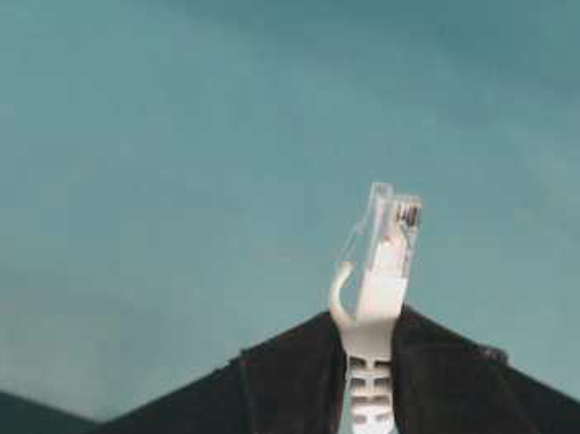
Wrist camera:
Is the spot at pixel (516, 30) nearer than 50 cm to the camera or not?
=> Yes
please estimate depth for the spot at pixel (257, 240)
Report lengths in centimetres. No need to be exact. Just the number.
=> 23
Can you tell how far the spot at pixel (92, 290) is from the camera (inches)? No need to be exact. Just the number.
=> 10
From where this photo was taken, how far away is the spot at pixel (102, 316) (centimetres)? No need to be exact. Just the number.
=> 24
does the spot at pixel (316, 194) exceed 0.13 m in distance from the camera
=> Yes
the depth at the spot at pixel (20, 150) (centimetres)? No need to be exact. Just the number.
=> 24
